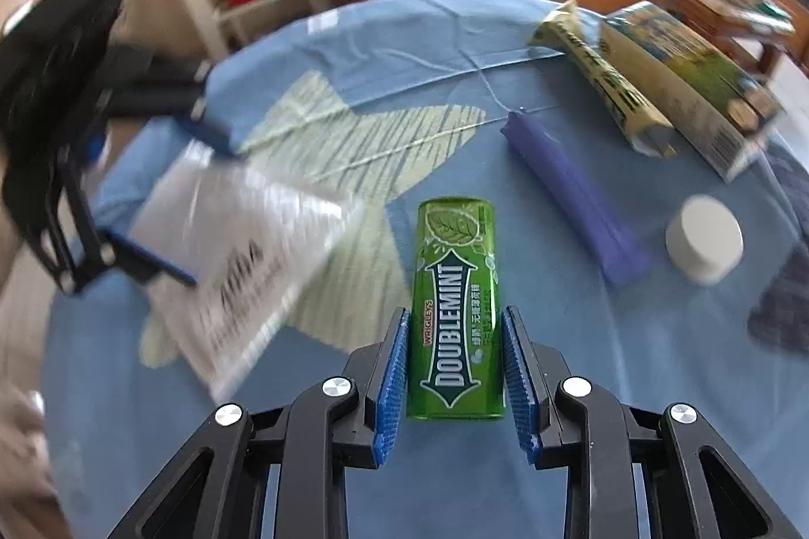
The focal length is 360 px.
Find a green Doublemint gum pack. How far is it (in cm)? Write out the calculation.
Pixel: (455, 305)
Opposite edges: (412, 308), (500, 308)
Apparent size = 500 − 412 = 88 px
Physical size ≈ 2.8 cm
Distance = focal length × physical size ÷ apparent size = 360 × 2.8 ÷ 88 = 11.5 cm
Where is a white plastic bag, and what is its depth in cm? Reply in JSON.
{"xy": [239, 263], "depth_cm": 14.9}
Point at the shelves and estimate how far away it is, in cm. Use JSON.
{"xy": [265, 2], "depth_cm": 78.0}
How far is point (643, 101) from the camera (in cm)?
14.5
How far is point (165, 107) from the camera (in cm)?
14.1
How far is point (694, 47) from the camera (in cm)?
14.7
